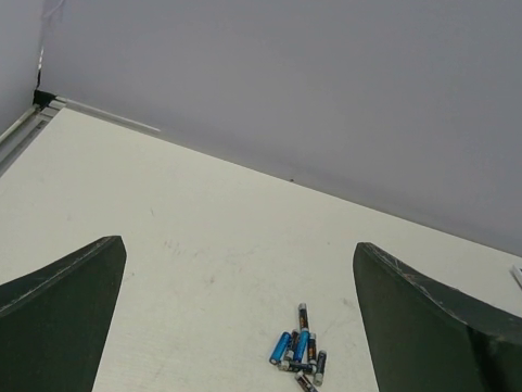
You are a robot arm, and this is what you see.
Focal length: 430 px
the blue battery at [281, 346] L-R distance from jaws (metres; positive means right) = +0.037
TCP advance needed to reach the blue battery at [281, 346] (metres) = 0.093
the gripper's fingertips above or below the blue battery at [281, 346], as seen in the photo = above
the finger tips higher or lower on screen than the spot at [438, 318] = higher
